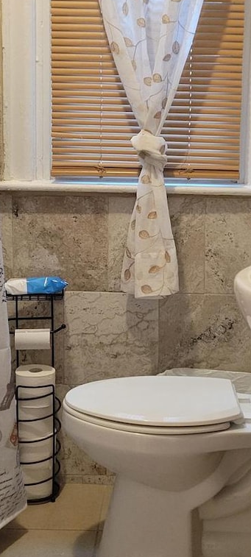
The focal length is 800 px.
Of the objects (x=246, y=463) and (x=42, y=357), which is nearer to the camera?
(x=246, y=463)

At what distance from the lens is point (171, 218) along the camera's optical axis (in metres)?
2.52

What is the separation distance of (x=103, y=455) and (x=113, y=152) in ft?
3.29

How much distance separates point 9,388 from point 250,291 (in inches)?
41.7

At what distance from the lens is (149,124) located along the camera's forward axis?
2433mm

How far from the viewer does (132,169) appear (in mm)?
2548

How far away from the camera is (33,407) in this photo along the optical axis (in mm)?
2459

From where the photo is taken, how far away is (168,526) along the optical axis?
6.74 ft

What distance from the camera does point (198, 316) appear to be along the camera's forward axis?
8.42ft

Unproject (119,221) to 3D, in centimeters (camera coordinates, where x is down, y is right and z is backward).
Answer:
(-18, -2, -254)

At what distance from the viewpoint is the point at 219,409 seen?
6.52ft

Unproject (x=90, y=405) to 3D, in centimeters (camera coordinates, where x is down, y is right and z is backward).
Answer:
(32, -9, -202)

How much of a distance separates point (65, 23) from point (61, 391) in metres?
1.17

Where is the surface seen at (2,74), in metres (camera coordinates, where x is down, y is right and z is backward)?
(-0.63, -0.38, -2.50)

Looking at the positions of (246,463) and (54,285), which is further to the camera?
(54,285)

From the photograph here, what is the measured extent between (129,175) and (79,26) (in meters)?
0.48

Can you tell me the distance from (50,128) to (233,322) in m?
0.85

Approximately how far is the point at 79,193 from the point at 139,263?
0.30 metres

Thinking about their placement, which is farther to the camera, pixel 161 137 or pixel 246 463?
pixel 161 137

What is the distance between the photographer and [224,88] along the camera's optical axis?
249 cm

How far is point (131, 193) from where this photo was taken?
2502mm
